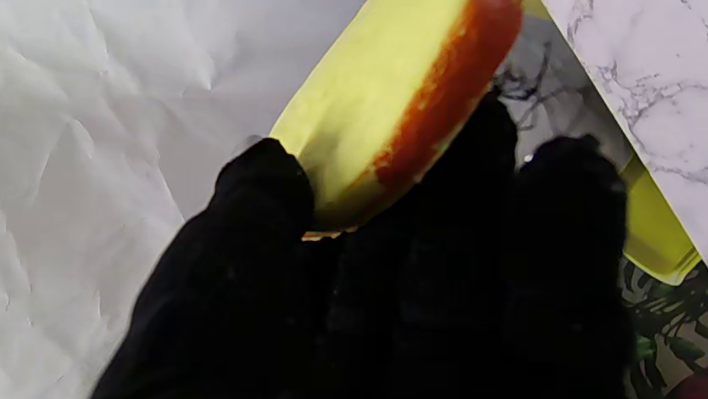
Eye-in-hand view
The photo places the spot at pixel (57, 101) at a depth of 26.8 in.
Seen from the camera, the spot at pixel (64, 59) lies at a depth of 27.1 in.
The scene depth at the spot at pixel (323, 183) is 4.7 in.
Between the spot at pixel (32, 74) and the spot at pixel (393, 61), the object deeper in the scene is the spot at pixel (32, 74).
